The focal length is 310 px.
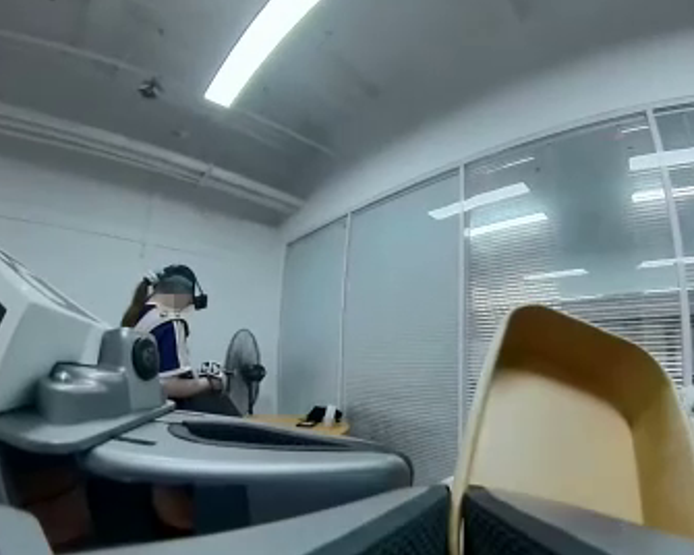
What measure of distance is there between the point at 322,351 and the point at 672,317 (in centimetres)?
237.0

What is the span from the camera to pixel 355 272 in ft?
8.001

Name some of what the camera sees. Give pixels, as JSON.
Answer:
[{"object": "container", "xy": [585, 437]}]

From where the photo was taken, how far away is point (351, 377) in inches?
87.10

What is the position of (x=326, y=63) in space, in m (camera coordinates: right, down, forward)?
(-0.289, -1.870, 2.667)

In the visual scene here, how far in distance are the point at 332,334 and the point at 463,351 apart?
1.228 m

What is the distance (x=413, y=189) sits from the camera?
2.151 m

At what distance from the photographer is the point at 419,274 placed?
1.900 metres

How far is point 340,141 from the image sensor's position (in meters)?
3.165

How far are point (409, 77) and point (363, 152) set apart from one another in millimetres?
753

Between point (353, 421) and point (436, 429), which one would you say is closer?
point (436, 429)

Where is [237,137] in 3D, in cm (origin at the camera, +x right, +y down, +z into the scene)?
(-121.4, -147.6, 343.6)

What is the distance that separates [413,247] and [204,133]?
2.633 meters

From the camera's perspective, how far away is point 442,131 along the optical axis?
2.068 m

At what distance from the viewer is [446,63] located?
2.238 metres

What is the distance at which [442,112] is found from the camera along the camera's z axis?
83.63 inches

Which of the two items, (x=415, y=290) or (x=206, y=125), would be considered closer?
(x=415, y=290)

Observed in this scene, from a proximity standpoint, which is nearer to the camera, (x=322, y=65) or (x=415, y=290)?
(x=415, y=290)
